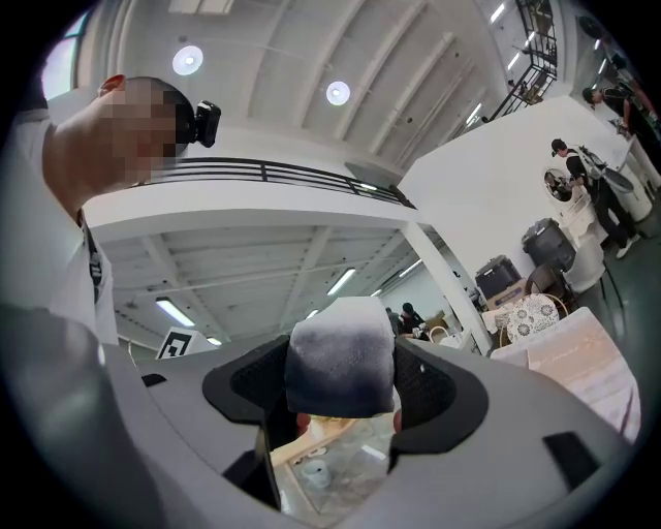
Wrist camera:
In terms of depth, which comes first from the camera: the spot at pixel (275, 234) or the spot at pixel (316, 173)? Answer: The spot at pixel (275, 234)
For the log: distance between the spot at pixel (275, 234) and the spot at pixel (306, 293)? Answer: About 7.4 ft
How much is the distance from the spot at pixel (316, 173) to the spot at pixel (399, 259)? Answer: About 11.5 ft
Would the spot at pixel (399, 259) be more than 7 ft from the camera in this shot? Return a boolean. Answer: True
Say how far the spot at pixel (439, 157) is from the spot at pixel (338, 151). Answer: About 7.4 ft
